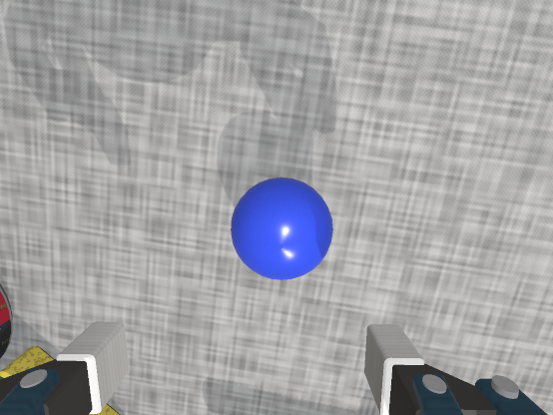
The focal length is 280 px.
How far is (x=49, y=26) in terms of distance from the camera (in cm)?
12.6

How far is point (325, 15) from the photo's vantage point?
0.119m

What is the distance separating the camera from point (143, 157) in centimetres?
13.8

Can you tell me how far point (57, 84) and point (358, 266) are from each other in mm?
172

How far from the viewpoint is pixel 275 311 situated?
0.505ft

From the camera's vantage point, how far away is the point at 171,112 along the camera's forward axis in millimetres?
132

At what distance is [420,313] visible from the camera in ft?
0.491

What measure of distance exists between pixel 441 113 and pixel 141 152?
5.60 inches

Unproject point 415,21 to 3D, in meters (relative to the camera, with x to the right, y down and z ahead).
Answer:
(0.059, -0.079, 0.118)

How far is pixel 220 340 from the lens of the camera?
160mm

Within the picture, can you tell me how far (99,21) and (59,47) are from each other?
0.023m

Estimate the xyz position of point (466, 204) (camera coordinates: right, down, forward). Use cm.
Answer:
(9.1, -0.2, 13.5)

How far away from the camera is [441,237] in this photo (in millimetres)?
139

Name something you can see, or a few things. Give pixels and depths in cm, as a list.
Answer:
- ball [281,228]: 9.9 cm

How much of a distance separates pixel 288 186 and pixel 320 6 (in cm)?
8.0
